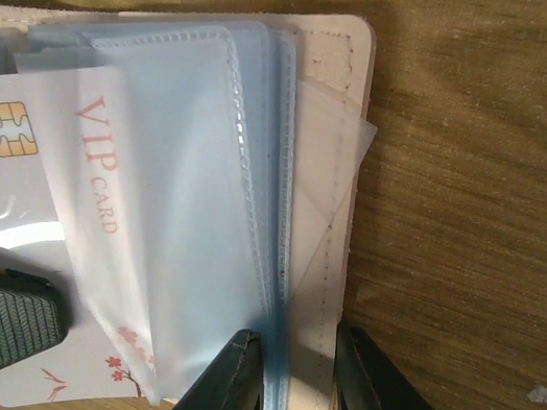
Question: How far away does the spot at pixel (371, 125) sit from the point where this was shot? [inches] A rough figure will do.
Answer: 3 inches

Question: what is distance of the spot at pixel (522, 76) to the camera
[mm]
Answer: 67 millimetres

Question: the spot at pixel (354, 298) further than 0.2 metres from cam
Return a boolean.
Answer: false

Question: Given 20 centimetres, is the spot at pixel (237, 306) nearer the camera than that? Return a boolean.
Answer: true

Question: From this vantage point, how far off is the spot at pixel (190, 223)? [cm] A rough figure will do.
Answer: 9 centimetres

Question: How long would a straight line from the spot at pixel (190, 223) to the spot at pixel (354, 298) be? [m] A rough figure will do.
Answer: 0.04 metres

